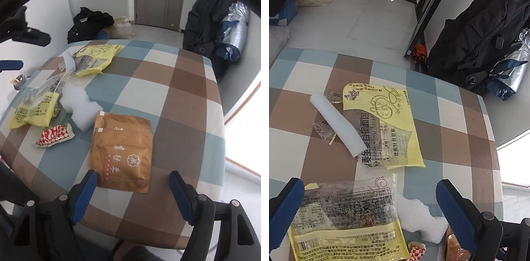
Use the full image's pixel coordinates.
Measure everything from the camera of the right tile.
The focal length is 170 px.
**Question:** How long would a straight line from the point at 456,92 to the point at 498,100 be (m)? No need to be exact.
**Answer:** My estimate is 0.19 m.

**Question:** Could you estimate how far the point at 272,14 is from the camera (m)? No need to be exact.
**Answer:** It's about 0.59 m away.

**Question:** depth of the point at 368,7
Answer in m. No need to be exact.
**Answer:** Maybe 1.30 m.

